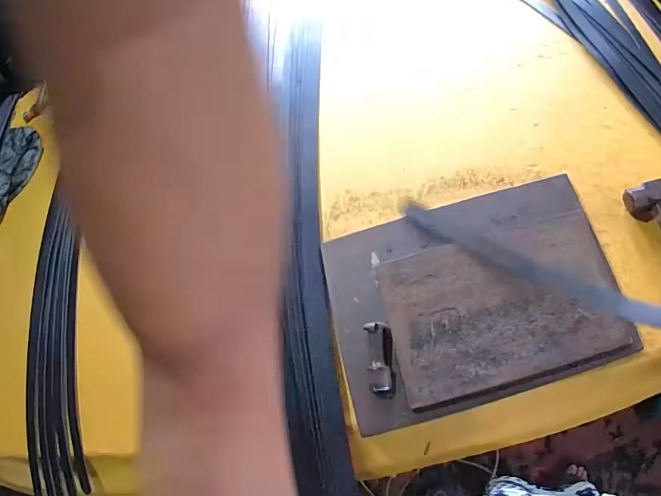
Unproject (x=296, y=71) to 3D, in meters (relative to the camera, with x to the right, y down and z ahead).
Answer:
(-0.088, -0.372, 0.954)

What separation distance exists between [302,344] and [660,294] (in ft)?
1.708

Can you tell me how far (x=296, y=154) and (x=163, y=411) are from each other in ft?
2.300

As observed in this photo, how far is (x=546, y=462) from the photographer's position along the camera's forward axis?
3.888ft

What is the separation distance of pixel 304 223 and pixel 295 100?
297 millimetres

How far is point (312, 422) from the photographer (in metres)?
0.600

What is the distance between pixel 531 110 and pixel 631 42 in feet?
1.057

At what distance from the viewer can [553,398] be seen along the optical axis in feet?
1.768

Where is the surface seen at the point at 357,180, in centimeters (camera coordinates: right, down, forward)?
(4.4, -11.2, 78.0)

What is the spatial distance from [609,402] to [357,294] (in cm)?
38.8

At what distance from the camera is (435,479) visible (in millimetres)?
1202

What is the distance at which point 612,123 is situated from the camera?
27.23 inches

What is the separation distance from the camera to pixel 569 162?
0.684 m

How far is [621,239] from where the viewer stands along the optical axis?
0.591 meters

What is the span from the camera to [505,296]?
590 millimetres

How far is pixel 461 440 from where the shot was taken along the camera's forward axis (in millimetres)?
569

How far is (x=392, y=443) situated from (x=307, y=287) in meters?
0.257

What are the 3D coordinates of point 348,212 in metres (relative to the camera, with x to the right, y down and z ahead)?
(0.029, -0.057, 0.754)
